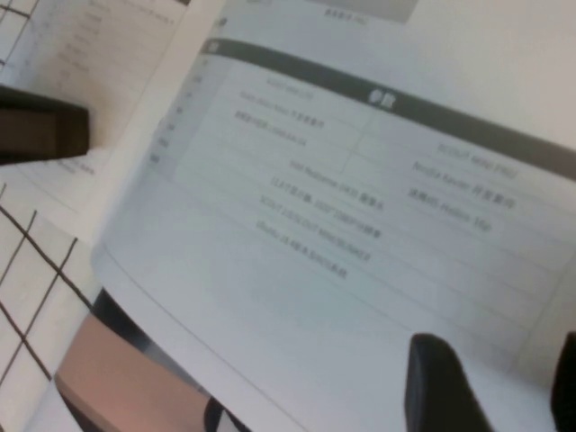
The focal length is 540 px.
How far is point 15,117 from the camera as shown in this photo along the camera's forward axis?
0.245 metres

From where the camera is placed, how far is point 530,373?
127 mm

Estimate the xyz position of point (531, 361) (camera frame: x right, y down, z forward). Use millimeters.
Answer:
(57, 31, 127)

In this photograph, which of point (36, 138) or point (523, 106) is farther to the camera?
point (36, 138)

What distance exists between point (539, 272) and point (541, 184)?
2.2cm

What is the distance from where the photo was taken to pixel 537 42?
5.80 inches

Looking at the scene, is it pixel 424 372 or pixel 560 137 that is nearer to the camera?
pixel 424 372

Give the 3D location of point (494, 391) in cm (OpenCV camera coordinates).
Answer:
(4.9, 3.8, 12.9)

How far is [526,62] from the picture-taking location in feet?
0.484

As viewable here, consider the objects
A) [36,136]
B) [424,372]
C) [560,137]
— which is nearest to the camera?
[424,372]

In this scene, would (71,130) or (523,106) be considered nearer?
(523,106)

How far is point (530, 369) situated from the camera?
4.99 inches

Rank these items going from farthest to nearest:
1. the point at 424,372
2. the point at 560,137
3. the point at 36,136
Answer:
the point at 36,136 > the point at 560,137 > the point at 424,372

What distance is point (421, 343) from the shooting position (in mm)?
109

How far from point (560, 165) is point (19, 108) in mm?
220

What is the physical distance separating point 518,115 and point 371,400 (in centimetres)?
8.4

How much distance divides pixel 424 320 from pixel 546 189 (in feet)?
0.146

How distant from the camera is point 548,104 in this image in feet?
0.461

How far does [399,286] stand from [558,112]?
0.195 feet

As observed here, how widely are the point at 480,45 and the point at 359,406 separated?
0.106 meters

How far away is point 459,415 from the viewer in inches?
3.33

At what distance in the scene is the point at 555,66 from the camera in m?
0.142

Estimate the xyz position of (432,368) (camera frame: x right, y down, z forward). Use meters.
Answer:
(0.026, 0.025, 0.098)
